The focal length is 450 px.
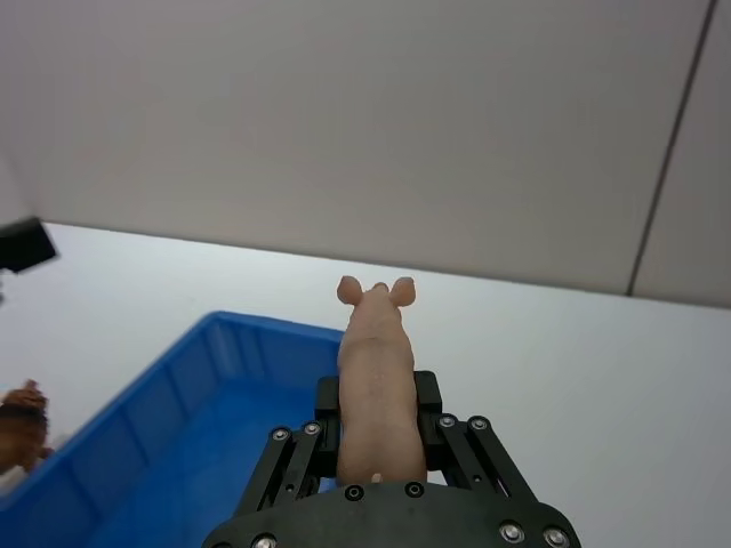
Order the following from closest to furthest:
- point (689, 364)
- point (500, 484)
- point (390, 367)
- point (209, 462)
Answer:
point (500, 484)
point (390, 367)
point (209, 462)
point (689, 364)

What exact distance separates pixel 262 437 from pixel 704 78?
49.1 cm

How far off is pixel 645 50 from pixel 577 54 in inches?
2.19

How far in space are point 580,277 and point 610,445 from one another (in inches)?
8.86

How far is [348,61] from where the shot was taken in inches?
19.36

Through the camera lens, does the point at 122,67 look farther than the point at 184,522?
Yes

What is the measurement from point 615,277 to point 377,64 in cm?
35.7

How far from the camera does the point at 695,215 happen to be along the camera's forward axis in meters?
0.447

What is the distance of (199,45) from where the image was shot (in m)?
0.543

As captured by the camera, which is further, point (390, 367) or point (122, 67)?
point (122, 67)

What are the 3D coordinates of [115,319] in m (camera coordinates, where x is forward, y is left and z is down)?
(0.534, 0.296, 0.053)

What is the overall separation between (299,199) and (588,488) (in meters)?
0.456

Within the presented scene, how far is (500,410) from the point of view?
0.384 m

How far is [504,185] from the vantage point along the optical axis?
50.0cm

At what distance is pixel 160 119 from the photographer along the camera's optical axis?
61.6 centimetres

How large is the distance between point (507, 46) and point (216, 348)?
0.399 metres

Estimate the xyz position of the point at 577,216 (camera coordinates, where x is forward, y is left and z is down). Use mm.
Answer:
(489, -233, -64)

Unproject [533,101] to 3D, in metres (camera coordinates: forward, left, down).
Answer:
(0.447, -0.170, -0.174)

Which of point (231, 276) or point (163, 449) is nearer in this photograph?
point (163, 449)

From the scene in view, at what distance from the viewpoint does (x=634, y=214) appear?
1.530ft

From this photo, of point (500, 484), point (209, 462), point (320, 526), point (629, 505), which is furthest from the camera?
point (209, 462)

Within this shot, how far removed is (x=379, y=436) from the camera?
137 millimetres

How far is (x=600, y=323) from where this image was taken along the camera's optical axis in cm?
47.0
